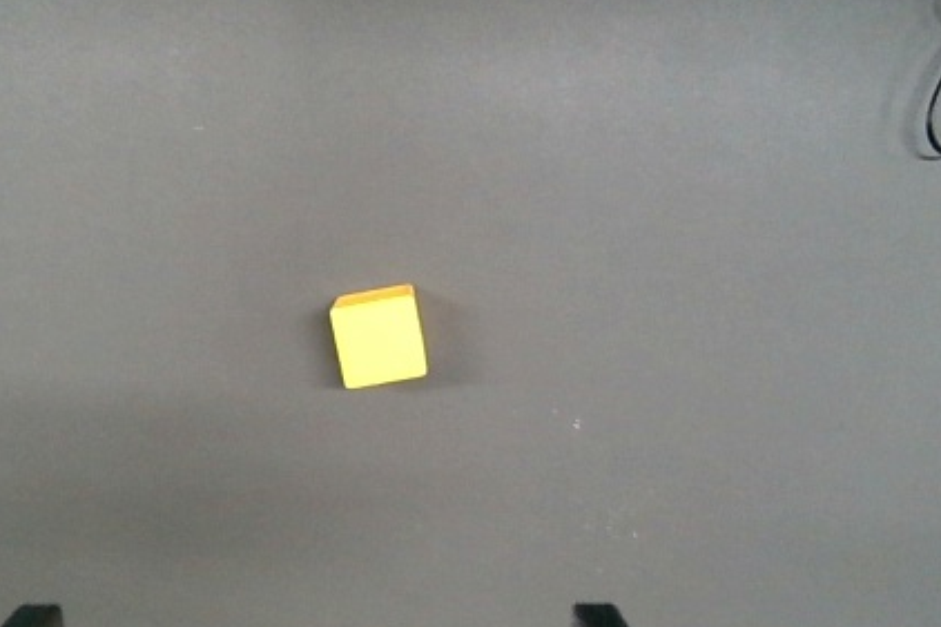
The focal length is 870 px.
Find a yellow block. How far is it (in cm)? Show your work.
Position in the image: (375, 324)
Edges: (370, 290), (386, 382)
Size in the image = sqrt((386 - 370)^2 + (382 - 290)^2) = 93 px
Real size: about 5.7 cm
Distance from the camera = focal length * real size / size in the image = 870 * 5.7 / 93 = 53.3 cm
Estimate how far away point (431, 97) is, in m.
0.536
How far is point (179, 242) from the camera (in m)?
0.560
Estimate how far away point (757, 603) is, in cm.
58.4
